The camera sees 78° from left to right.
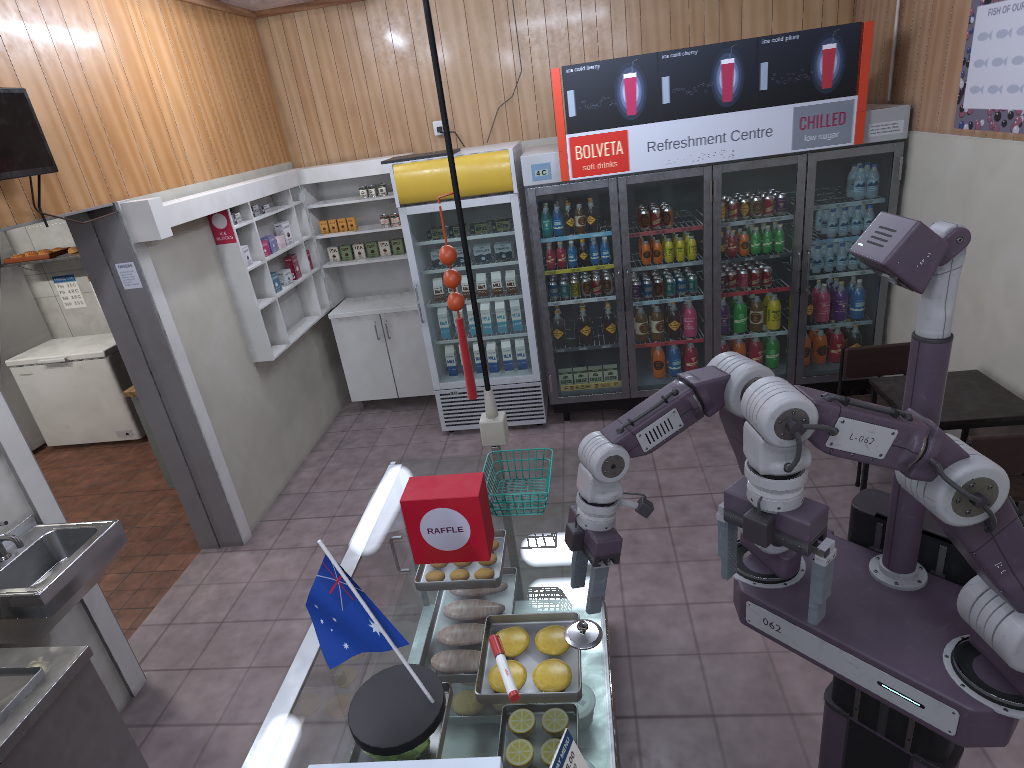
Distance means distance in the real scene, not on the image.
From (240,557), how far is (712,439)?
10.015ft

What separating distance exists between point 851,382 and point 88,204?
181.82 inches

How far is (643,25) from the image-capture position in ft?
14.25

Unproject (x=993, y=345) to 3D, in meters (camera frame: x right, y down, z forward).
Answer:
(2.345, -0.188, 3.061)

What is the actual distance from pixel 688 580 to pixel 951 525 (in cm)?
242.4

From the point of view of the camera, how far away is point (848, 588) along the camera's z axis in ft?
3.62

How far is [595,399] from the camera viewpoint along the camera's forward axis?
14.798 feet

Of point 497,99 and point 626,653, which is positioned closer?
point 626,653

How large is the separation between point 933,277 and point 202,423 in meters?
3.50

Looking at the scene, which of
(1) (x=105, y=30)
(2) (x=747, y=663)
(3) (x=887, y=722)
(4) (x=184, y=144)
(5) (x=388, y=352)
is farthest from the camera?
(5) (x=388, y=352)

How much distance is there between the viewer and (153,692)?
9.343 ft

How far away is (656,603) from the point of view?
294.1cm

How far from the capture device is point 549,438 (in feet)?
14.80

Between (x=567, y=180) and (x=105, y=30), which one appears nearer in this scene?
(x=105, y=30)

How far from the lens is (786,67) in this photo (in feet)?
11.62

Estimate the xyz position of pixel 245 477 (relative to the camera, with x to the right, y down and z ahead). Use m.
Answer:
(-1.657, 0.581, 3.906)

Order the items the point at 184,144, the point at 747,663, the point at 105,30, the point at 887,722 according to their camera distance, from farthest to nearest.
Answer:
1. the point at 184,144
2. the point at 105,30
3. the point at 747,663
4. the point at 887,722

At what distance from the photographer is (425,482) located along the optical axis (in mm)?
1333

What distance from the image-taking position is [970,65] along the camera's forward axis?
10.045 feet

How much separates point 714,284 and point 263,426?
3.11 metres

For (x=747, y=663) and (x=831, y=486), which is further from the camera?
(x=831, y=486)

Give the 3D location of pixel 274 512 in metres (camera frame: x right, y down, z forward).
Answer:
(-1.546, 0.837, 4.090)

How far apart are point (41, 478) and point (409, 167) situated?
2.58 meters
